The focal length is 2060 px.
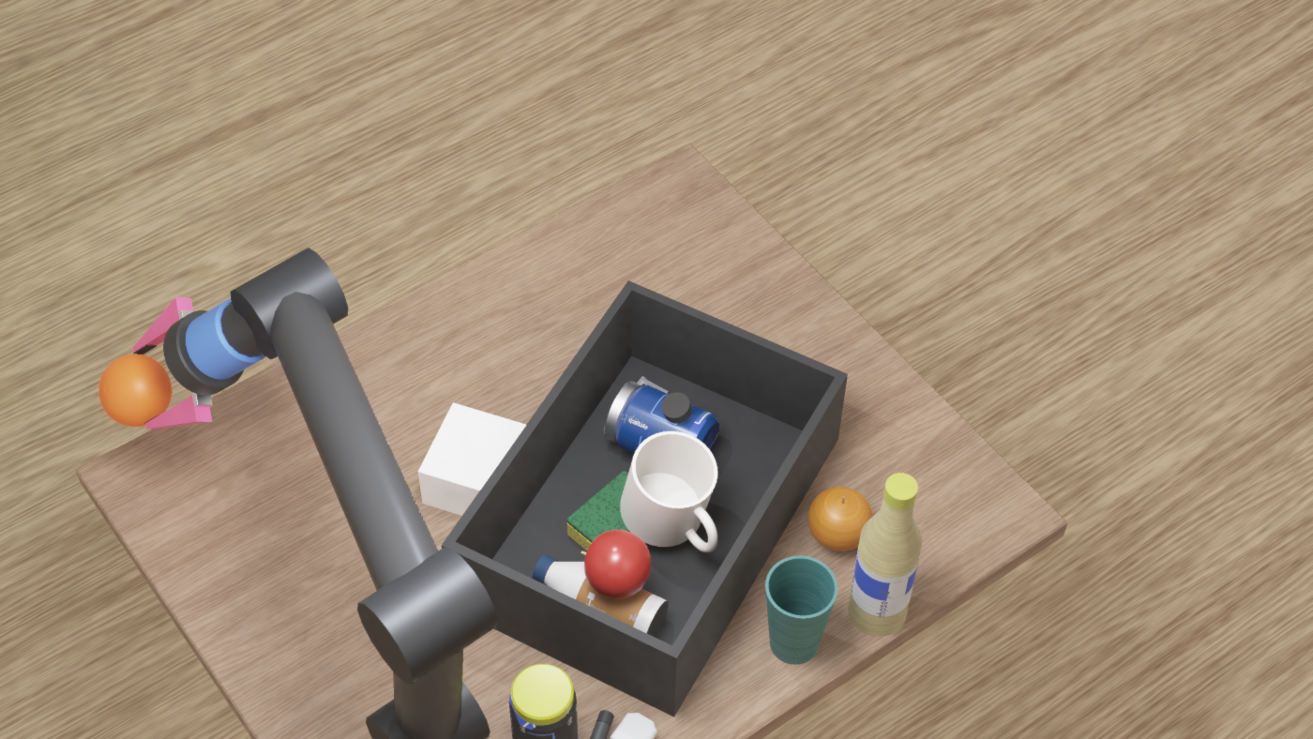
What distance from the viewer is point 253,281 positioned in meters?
1.934

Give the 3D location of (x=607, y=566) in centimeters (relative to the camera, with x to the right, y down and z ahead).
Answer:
(-4.8, 19.2, 200.6)

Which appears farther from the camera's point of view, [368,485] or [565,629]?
[565,629]

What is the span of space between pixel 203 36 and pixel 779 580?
2134mm

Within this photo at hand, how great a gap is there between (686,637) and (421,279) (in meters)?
1.585

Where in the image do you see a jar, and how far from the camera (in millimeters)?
(543, 704), 1917 millimeters

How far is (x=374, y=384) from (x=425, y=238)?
4.042 feet

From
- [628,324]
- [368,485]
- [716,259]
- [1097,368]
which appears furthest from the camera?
[1097,368]

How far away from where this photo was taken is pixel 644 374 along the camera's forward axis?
7.488 feet

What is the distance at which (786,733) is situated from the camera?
2937 mm

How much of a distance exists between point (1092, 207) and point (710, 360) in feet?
4.941

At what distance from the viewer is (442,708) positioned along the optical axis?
5.724 feet

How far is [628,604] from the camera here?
205.1 centimetres

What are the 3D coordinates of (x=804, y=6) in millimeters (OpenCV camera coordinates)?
(274, -675, 3828)

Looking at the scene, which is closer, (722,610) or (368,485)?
(368,485)

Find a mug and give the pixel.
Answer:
[671, 491]

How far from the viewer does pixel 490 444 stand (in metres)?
2.152

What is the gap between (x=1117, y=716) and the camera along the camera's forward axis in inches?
116.52

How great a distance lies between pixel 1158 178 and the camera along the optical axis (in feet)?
11.751
